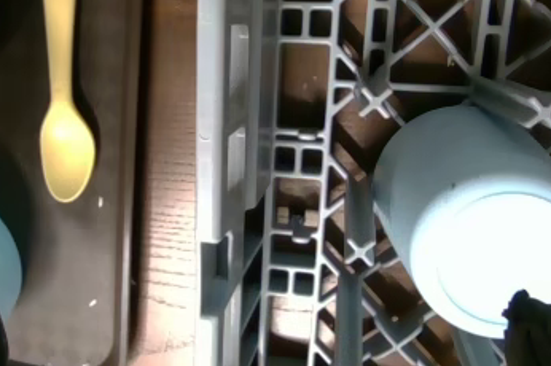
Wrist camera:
[request] Would moving right or moving left take the gripper away from the spoon located at (x=67, y=140)? Answer in JSON.
[reply] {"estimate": "right"}
[request] Would the fingertips end up beyond the spoon located at (x=67, y=140) if the gripper moved forward exactly 300mm? Answer in JSON.
[reply] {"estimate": true}
